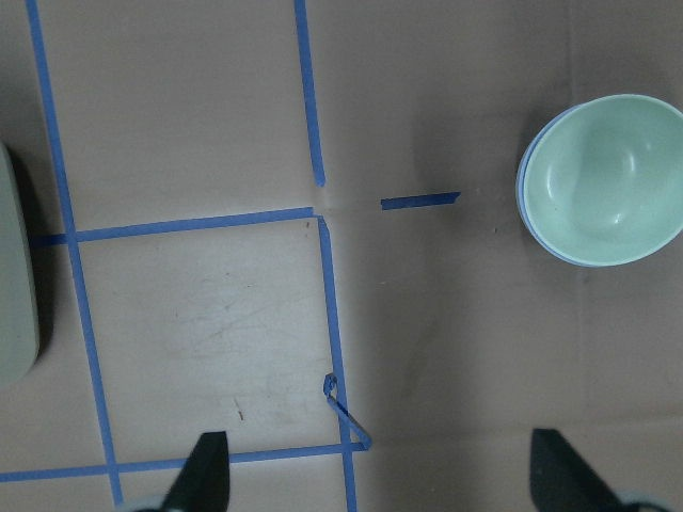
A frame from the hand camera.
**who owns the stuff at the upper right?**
Can't tell from the photo, nothing there shows who the owner is.

**Please report the distance between the lens and the surface at <504, 276>. Measure in cm.**
46.7 centimeters.

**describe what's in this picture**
A top-down view of a brown surface marked with blue tape lines, with a pale green bowl nested in a bluish one at the upper right, part of a pale rounded object at the left edge, and dark gripper fingers at the bottom.

**I'm wondering how far the spot @ <607, 175> is from the surface at <655, 33>. Measure in cm.**
13.3 centimeters.

**Less than 30 centimeters from the camera: is that where the spot @ <607, 175> is?**
No.

**Estimate how far from the lens the surface at <655, 33> is. Measure in cm.**
43.5 centimeters.

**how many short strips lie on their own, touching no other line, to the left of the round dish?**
There is one short strip on its own there.

